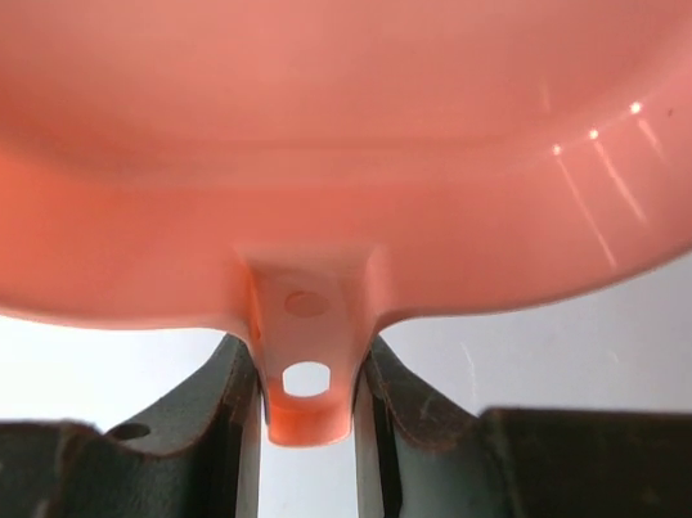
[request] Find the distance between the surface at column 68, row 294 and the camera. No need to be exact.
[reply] The surface at column 68, row 294 sits about 0.09 m away.
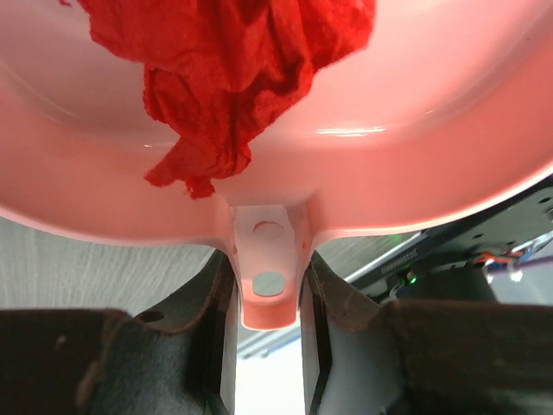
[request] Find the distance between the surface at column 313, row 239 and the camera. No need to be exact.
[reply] The surface at column 313, row 239 sits about 0.10 m away.
